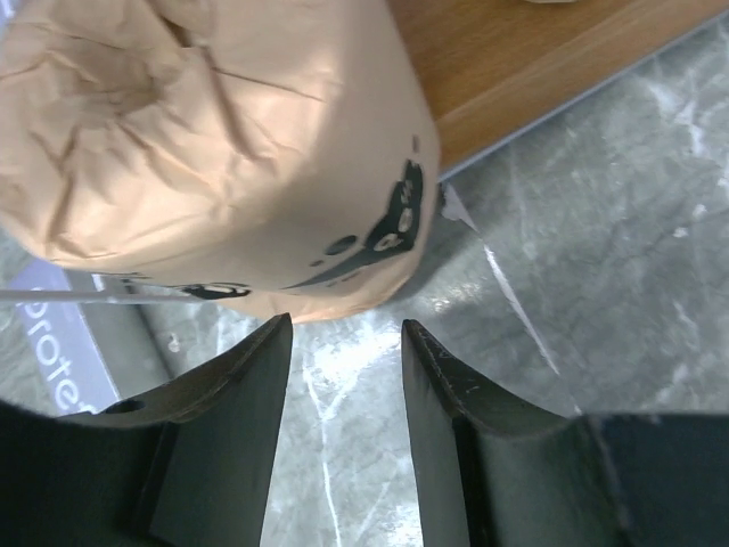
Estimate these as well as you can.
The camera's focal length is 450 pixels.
I'd like to know which is nearer the camera: the spot at (201, 464) or the spot at (375, 94). the spot at (201, 464)
Out of the spot at (560, 135) and the tan kraft-wrapped paper towel roll at (216, 148), which one is the farther away? the spot at (560, 135)
closer to camera: the spot at (697, 129) or the spot at (576, 509)? the spot at (576, 509)
Give me the depth of the spot at (655, 128). (Unit: inches) A rough figure will do. ~7 in
Is the separation between the spot at (686, 308) and the camera under 12 in? Yes or no? yes
